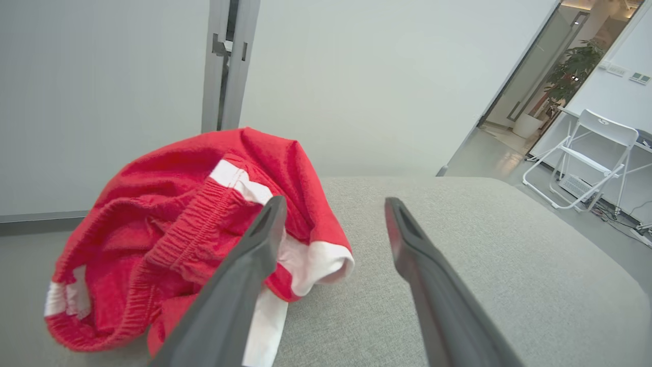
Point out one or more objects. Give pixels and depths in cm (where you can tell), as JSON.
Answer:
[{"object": "red clothing", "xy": [168, 239], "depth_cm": 13.6}, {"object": "plant", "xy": [575, 72], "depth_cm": 335.4}, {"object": "white folding chair", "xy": [607, 128]}, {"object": "pale wall", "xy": [357, 76], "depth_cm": 66.0}, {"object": "grey post", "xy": [224, 66], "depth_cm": 50.8}, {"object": "grey seat", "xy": [484, 245], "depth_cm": 42.0}]

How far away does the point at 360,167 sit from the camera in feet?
2.942

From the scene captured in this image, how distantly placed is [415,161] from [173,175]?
97.2 cm

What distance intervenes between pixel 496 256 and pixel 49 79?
0.800 metres

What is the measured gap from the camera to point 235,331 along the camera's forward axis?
0.205 feet

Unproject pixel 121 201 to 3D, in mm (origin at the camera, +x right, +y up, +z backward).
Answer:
(-132, -12, -158)

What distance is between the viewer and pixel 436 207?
0.479 m

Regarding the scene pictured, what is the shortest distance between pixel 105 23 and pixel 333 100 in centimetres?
48.0

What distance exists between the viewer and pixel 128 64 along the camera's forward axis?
430 mm

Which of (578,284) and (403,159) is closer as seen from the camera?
(578,284)

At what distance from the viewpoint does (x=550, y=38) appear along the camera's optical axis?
11.491 ft

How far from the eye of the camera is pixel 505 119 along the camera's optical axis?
13.537ft

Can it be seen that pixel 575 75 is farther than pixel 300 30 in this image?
Yes

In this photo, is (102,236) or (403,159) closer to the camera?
(102,236)

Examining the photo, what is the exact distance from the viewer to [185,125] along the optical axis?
0.539 m

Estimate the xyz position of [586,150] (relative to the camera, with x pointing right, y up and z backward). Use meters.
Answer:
(2.670, 0.328, -2.420)

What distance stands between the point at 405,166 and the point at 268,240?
1.003 meters

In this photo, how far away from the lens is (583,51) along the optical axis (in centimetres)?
329.4
